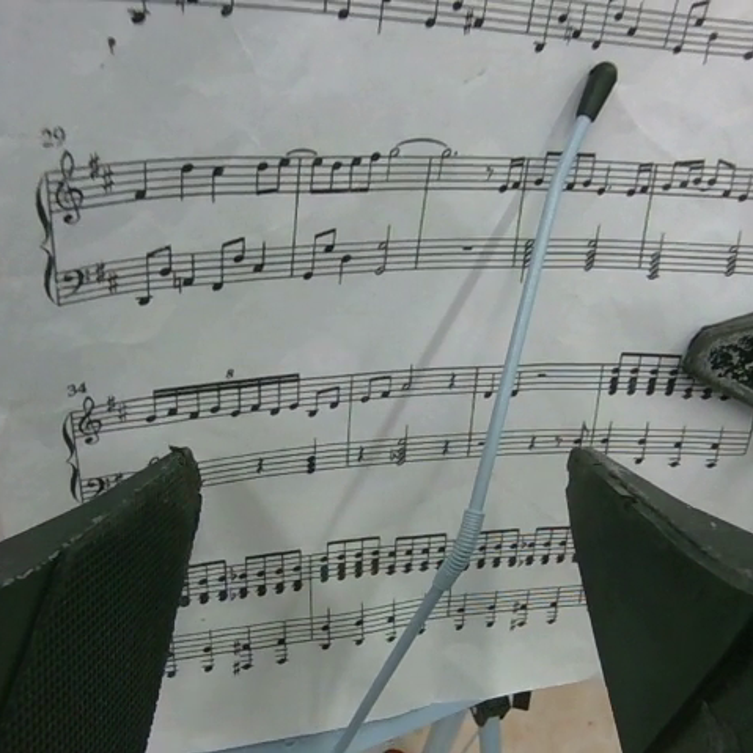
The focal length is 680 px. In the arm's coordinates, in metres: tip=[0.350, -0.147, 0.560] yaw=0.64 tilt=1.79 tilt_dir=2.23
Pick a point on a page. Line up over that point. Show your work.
Page: pixel (241, 176)
Where the gripper would land: (350, 672)
Gap right in the image: about -0.034 m
Gap up in the image: about 0.026 m
Image right, in the arm's axes = (cos(yaw), sin(yaw)) = (cos(0.64), sin(0.64)) = (0.802, 0.597)
Image up, in the arm's axes = (-sin(yaw), cos(yaw)) = (-0.597, 0.802)
Move = gap right * image right + gap up * image up = -0.034 * (0.802, 0.597) + 0.026 * (-0.597, 0.802) = (-0.043, 0.001) m
Goal = tip + move = (0.350, -0.147) + (-0.043, 0.001) = (0.307, -0.146) m
Length of the move = sqrt((-0.043)^2 + 0.001^2) = 0.043 m
Lined up already (within 0.02 m)? 0.043 >= 0.02, so no
